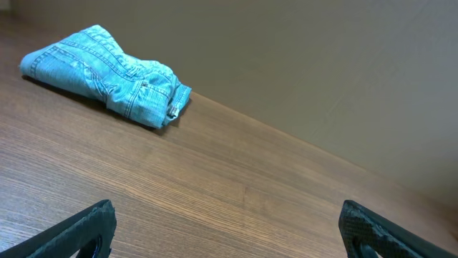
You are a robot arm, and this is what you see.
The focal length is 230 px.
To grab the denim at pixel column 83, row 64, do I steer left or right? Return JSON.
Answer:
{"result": "left"}
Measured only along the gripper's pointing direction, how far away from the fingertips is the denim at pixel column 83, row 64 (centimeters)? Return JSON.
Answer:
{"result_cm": 31.8}
